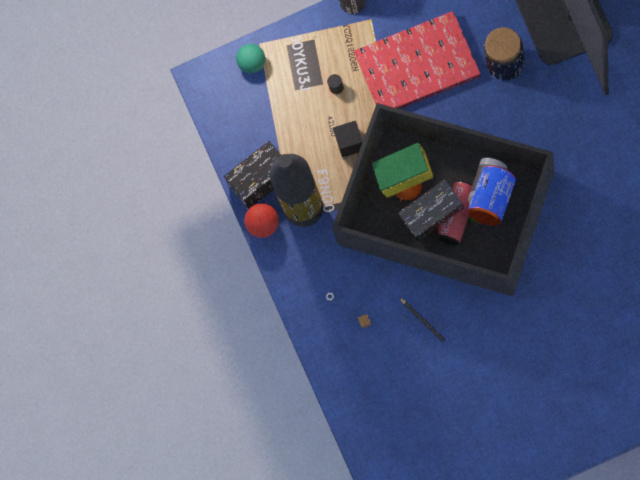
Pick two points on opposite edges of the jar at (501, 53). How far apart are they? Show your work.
Real size ≈ 8.5 cm
Edges: (485, 56), (523, 51)
Size in the image = √((523 - 485)² + (56 - 51)²) = 38 px
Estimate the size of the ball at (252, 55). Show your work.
Real size ≈ 6.5 cm
Edges: (240, 68), (261, 48)
Size in the image = √((261 - 240)² + (68 - 48)²) = 29 px
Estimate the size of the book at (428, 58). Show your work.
Real size ≈ 23.6 cm
Edges: (367, 83), (466, 44)
Size in the image = √((466 - 367)² + (83 - 44)²) = 106 px
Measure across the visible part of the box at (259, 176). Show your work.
Real size ≈ 9.2 cm
Edges: (246, 159), (271, 191)
Size in the image = √((271 - 246)² + (191 - 159)²) = 41 px
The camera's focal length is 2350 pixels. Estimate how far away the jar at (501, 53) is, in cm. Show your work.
Depth = focal length · real size / size in the image = 2350 · 8.5 / 38 = 525.7 cm
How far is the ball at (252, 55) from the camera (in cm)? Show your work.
Depth = focal length · real size / size in the image = 2350 · 6.5 / 29 = 526.7 cm
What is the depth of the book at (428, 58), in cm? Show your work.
Depth = focal length · real size / size in the image = 2350 · 23.6 / 106 = 523.2 cm
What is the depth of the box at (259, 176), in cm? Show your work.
Depth = focal length · real size / size in the image = 2350 · 9.2 / 41 = 527.3 cm
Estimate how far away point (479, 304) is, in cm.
506.3
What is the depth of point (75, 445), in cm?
570.7
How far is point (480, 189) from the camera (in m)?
4.978
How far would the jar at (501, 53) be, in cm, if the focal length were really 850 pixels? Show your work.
Depth = focal length · real size / size in the image = 850 · 8.5 / 38 = 190.1 cm
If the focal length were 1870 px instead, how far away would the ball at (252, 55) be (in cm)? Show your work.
Depth = focal length · real size / size in the image = 1870 · 6.5 / 29 = 419.1 cm
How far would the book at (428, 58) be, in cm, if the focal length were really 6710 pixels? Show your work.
Depth = focal length · real size / size in the image = 6710 · 23.6 / 106 = 1493.9 cm
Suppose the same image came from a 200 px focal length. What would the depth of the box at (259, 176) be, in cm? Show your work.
Depth = focal length · real size / size in the image = 200 · 9.2 / 41 = 44.9 cm
